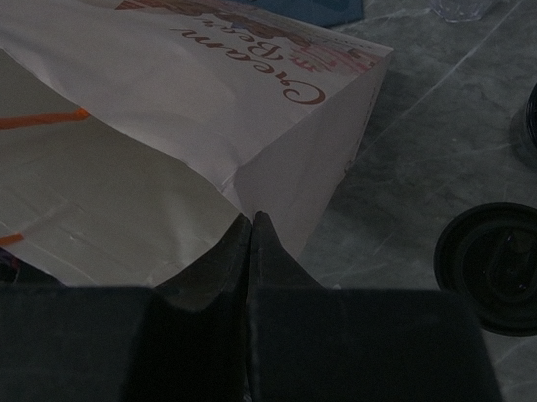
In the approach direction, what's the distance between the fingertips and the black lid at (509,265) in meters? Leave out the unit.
0.034

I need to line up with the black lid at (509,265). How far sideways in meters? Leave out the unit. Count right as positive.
+0.164

